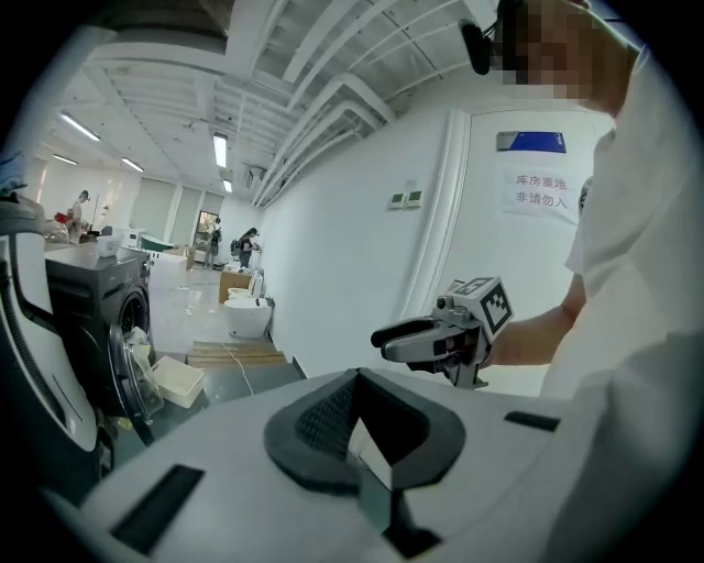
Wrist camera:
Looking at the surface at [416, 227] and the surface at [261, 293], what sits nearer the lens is the surface at [416, 227].
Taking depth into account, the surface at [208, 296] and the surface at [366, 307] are 3.548 meters apart.
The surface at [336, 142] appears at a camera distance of 1.359 meters.
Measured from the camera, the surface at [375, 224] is 0.923 meters away.
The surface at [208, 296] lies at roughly 2.731 meters from the camera.
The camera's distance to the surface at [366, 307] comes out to 0.890 meters.
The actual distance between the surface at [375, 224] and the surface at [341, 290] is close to 0.467 meters.
